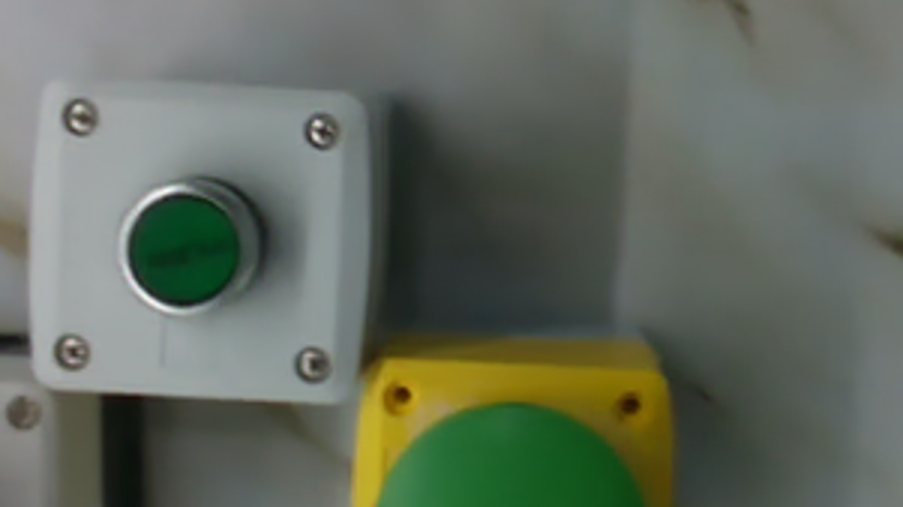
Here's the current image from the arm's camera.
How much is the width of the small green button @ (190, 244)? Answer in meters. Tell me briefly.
Maybe 0.027 meters.
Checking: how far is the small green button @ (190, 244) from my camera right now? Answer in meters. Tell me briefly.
It's roughly 0.286 meters from the lens.
